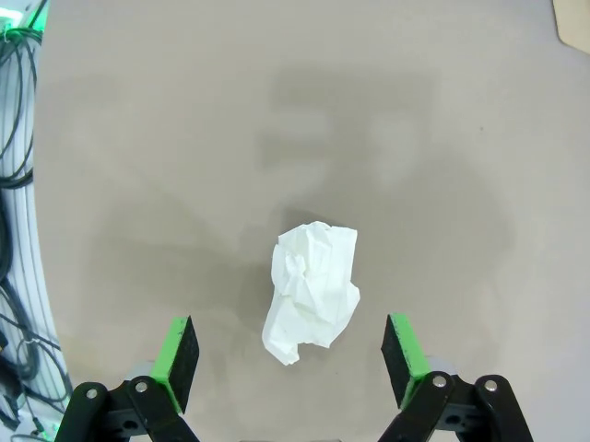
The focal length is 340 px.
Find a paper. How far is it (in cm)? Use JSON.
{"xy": [316, 298], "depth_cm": 14.6}
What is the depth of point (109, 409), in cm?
8.0
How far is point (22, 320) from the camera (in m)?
0.39
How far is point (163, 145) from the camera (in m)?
0.17
